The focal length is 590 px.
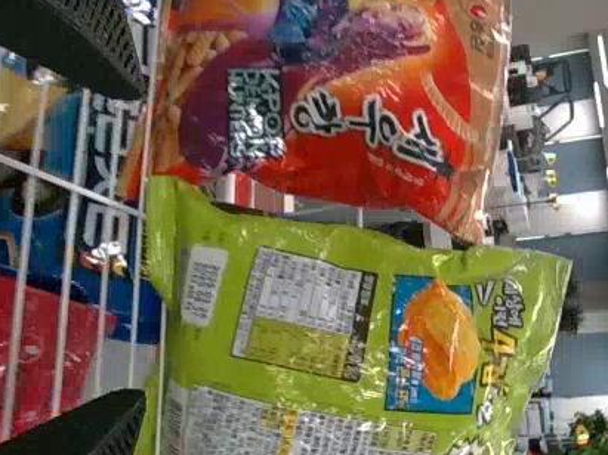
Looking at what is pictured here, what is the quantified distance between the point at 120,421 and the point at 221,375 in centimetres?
15.7

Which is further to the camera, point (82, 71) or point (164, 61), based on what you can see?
point (164, 61)

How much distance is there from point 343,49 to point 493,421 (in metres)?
0.221

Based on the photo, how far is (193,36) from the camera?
1.146ft

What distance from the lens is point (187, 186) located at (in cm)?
33.4

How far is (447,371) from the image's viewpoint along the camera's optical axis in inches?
11.53

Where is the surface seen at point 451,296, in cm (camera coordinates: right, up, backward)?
(7.8, -3.6, -30.1)

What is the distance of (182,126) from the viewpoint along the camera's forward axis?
0.338 m

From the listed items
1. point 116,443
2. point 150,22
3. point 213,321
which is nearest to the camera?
point 116,443

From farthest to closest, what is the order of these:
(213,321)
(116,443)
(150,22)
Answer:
(150,22), (213,321), (116,443)

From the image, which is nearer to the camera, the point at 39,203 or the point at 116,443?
the point at 116,443

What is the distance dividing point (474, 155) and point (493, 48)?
7.4cm

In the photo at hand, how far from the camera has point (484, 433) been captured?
30.2 cm

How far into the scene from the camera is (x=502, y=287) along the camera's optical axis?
30.6cm

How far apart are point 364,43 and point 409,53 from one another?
25mm

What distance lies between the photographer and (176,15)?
1.218 feet

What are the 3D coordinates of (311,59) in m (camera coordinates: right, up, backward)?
(0.005, 0.092, -0.324)

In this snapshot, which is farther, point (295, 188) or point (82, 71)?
point (295, 188)

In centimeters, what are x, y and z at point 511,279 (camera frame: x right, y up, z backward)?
(11.3, -2.9, -30.8)

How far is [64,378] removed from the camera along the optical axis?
331 millimetres

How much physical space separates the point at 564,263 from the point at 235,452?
7.88 inches

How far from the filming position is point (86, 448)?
0.404 ft

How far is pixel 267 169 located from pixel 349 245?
0.067 m
